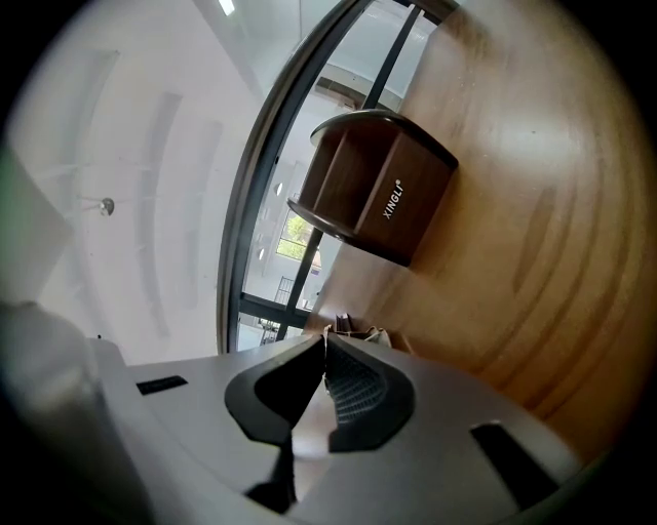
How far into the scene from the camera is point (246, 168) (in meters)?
0.314

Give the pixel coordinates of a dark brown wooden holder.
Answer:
[374, 190]

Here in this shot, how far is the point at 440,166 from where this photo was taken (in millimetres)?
113

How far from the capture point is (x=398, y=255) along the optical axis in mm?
145

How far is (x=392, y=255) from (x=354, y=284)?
0.403 feet

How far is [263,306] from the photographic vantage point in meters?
0.492

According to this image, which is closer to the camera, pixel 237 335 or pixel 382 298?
pixel 382 298

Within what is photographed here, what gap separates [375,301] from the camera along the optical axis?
7.38 inches

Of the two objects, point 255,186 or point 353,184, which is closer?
point 353,184

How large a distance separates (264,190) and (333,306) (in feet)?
1.052

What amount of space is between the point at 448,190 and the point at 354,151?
0.104 m

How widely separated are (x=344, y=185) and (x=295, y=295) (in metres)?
0.424

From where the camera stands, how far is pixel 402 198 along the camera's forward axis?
4.89 inches

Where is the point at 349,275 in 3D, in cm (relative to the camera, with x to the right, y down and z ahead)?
(4.0, 2.7, 29.0)

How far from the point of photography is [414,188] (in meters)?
0.121

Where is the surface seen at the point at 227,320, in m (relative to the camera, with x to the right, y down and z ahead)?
(-0.358, 0.212, 0.475)

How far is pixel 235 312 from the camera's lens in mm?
474

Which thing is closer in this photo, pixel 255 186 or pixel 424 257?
pixel 424 257
